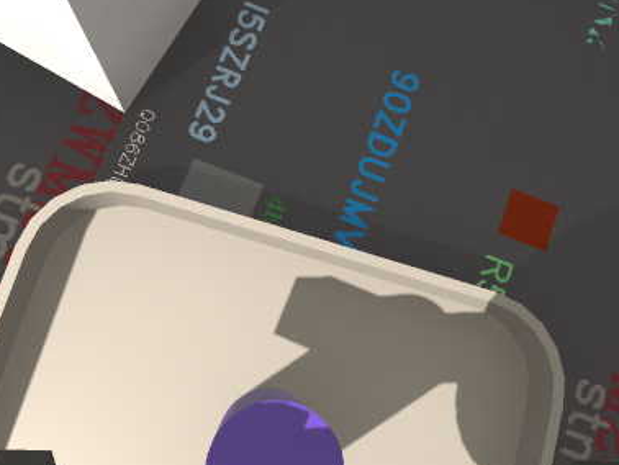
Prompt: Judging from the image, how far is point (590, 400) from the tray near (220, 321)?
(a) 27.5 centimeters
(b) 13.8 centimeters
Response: (b)

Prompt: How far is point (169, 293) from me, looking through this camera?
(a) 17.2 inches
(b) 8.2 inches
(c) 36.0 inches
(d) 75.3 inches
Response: (b)

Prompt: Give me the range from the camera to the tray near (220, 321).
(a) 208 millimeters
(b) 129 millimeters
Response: (a)

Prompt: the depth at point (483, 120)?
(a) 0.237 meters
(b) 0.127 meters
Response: (a)

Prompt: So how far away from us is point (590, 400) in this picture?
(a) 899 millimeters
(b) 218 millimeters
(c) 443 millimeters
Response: (b)

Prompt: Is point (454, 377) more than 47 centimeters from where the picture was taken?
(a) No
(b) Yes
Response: (a)

